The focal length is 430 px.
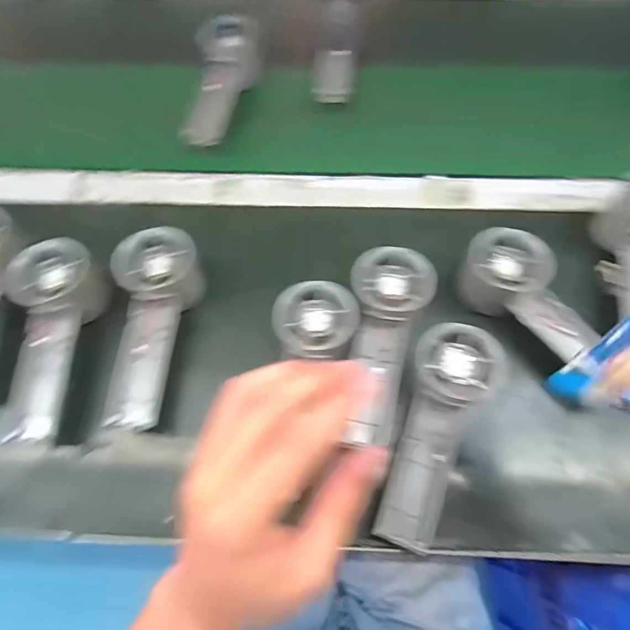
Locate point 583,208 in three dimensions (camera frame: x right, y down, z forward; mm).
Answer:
(252, -100, 403)

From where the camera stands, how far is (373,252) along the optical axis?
0.35 m

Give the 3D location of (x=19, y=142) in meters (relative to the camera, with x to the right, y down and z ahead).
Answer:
(-0.420, -0.245, 0.608)

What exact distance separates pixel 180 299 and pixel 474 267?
24.4cm

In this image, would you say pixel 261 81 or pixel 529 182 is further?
pixel 261 81

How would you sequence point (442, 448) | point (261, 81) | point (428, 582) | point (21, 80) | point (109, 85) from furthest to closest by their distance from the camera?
point (109, 85), point (21, 80), point (261, 81), point (428, 582), point (442, 448)

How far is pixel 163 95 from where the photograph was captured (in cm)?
72.8

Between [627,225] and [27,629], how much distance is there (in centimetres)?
154.8

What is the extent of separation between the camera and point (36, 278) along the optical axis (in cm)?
35.6

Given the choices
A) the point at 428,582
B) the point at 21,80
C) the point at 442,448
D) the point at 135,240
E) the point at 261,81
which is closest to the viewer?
the point at 442,448

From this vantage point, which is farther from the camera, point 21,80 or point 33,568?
point 33,568

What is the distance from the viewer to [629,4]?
515mm

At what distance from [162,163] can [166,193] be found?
37.6 cm

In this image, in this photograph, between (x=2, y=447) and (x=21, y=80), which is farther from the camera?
(x=21, y=80)

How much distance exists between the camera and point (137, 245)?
354mm

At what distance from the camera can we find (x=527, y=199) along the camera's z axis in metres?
0.42

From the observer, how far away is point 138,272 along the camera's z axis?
0.35m

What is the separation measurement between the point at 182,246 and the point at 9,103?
0.45 meters

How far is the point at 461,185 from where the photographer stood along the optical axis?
44.4 cm

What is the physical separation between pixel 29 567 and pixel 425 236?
1.35 meters

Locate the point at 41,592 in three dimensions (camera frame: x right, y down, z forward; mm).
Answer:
(-733, 742, 1147)

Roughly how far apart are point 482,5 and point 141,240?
574mm

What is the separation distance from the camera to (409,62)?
0.66 meters
